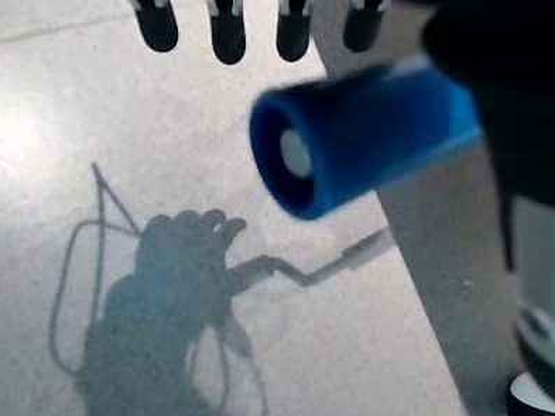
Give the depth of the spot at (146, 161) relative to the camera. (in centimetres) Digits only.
42.0

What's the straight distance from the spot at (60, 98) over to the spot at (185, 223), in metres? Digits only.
0.159

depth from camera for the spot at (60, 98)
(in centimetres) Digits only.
39.3

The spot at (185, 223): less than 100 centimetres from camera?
yep

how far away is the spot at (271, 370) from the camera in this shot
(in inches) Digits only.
17.5

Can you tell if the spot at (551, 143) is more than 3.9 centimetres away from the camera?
yep

